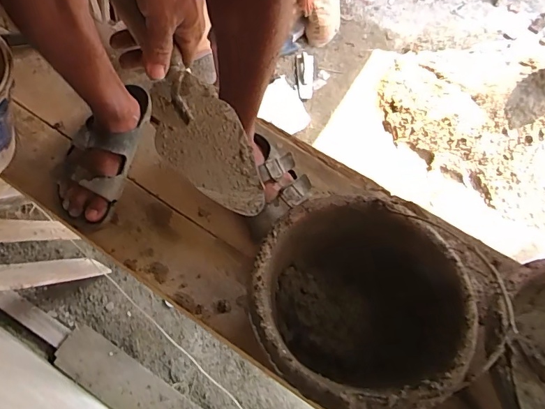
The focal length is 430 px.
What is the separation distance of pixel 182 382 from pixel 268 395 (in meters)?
0.477

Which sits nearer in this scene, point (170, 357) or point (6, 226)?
point (6, 226)

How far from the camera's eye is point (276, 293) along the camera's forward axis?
576 mm

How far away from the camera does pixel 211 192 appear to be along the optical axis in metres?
0.413

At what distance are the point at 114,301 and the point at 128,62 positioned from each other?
237.2 centimetres

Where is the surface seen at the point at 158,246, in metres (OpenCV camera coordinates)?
(-0.178, 0.066, 0.660)

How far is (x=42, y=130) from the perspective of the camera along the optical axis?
0.728 metres

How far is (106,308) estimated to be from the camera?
98.02 inches

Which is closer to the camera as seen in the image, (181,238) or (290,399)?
(181,238)

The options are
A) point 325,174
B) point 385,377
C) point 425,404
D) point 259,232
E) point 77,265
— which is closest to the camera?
point 425,404

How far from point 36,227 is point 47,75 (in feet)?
1.015

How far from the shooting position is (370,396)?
17.44 inches

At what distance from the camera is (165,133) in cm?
41.0

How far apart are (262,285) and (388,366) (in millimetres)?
203

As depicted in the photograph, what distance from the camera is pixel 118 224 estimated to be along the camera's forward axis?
0.674 metres

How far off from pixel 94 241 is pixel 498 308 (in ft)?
1.820

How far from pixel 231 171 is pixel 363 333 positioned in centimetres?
29.9

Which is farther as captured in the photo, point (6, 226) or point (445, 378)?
point (6, 226)

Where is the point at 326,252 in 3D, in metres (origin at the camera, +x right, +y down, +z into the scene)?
(0.074, 0.066, 0.604)

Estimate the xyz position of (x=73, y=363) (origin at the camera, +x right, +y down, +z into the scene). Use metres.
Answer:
(-1.075, 0.857, 2.270)

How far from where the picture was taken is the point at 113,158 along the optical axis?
66.2 centimetres

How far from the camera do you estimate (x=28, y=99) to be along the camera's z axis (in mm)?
752

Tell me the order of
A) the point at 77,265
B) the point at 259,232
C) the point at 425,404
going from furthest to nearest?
the point at 77,265, the point at 259,232, the point at 425,404
